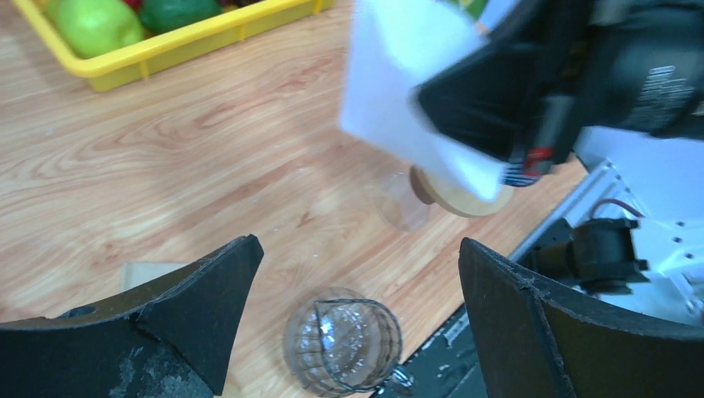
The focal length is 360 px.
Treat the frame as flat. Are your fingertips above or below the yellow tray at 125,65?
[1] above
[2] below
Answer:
2
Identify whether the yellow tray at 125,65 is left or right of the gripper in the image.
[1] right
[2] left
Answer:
2
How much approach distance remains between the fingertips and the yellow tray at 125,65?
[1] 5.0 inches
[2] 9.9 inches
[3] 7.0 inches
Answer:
2
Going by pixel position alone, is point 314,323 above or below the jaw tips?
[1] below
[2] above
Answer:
1
